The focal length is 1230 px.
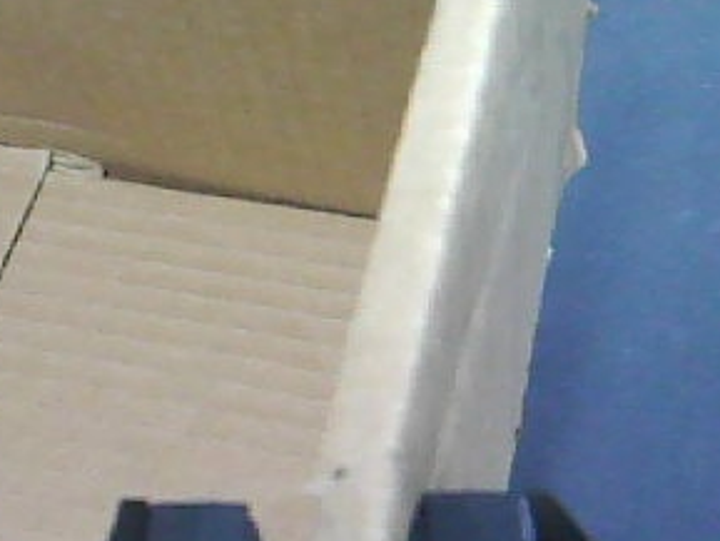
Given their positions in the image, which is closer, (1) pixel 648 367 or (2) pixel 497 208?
(2) pixel 497 208

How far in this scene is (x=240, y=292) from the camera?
340 mm

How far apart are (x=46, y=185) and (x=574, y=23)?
7.69 inches

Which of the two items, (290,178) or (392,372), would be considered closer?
(392,372)

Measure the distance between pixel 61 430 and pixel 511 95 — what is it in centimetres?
22.3

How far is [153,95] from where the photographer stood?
12.66 inches

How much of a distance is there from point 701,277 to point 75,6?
1.238 feet

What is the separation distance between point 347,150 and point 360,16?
56 mm

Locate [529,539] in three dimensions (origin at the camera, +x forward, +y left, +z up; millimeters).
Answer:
(98, -13, -21)

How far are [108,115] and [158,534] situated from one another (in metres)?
0.251

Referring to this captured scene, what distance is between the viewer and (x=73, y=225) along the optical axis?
0.355 m

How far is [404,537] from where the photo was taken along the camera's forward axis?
96 millimetres

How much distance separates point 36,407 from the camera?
0.324 metres

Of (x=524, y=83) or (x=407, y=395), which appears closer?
(x=407, y=395)

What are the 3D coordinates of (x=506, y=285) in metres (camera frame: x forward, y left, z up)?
(0.149, -0.018, -0.002)

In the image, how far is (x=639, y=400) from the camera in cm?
54.1

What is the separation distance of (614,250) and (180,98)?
305mm

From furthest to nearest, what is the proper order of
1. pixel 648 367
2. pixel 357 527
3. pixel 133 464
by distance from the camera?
pixel 648 367, pixel 133 464, pixel 357 527

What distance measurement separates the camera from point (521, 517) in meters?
0.100

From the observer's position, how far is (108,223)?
1.160 ft

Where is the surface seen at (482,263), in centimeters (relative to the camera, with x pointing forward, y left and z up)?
(12.1, -1.2, 0.1)

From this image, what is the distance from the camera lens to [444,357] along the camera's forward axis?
0.107m

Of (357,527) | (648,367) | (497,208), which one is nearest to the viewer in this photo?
(357,527)
